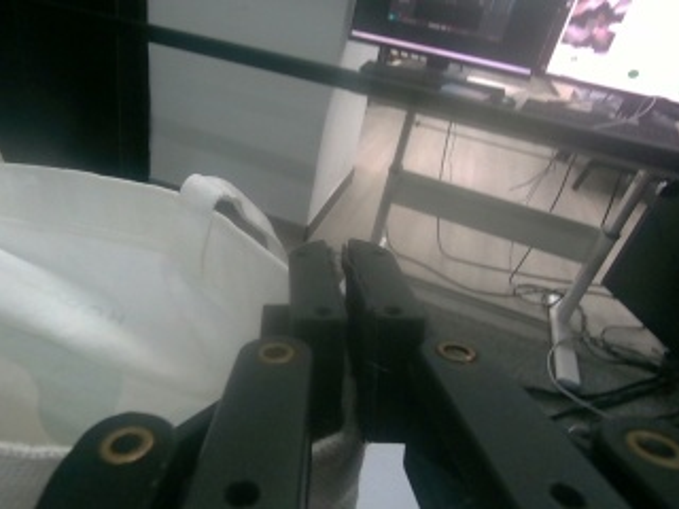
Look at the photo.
The camera is separated from the screens at (548, 37) by 1.2 meters.
The camera is separated from the spot at pixel (595, 308) by 2.0 meters.
The camera is separated from the spot at pixel (529, 236) by 1.7 meters.
The camera is separated from the spot at pixel (618, 410) by 1.5 meters.
The camera is separated from the spot at pixel (444, 289) by 1.8 meters.
The camera is separated from the spot at pixel (266, 143) by 1.8 meters.
The spot at pixel (561, 291) appears at a camera distance of 2.0 meters.
The distance between the lens and the spot at pixel (586, 355) is 1.7 meters.
